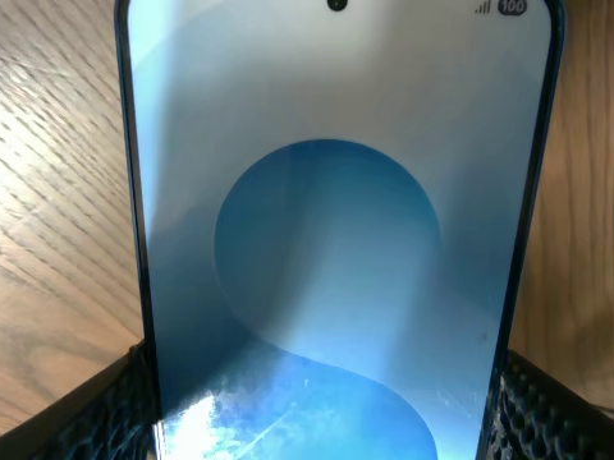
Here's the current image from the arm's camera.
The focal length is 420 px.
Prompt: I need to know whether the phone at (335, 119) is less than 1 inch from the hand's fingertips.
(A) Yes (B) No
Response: (B)

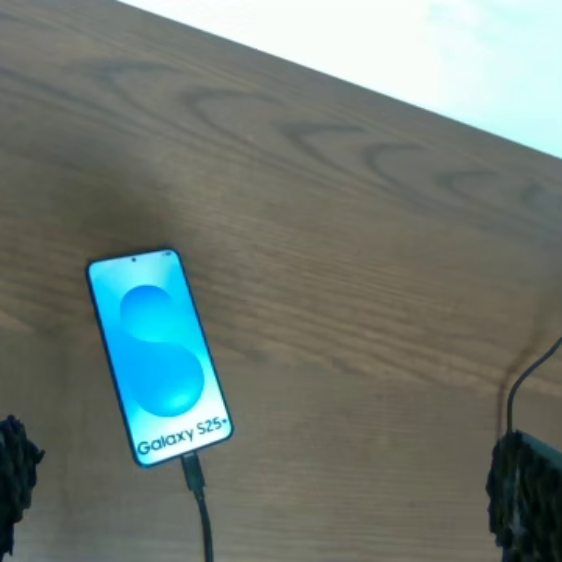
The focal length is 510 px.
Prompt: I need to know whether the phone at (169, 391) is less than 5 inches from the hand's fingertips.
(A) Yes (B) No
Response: (B)

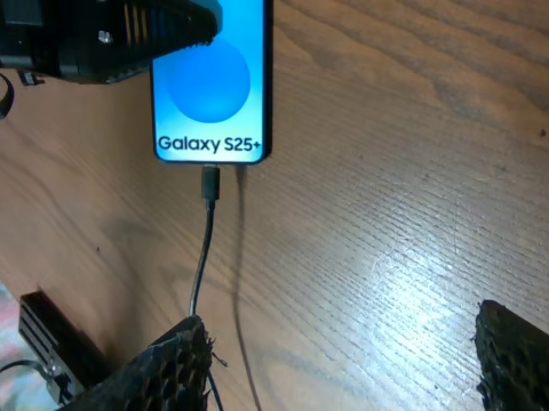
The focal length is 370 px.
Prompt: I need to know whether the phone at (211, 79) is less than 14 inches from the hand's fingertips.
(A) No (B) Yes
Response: (B)

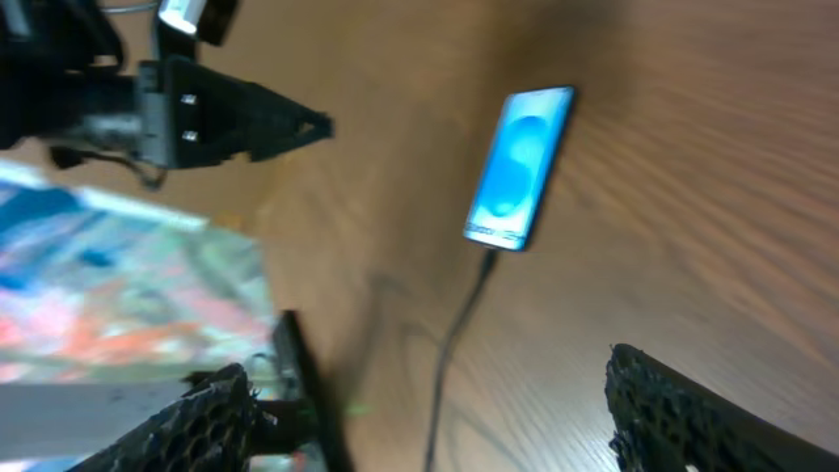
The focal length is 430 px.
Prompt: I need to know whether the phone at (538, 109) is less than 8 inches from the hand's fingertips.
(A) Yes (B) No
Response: (B)

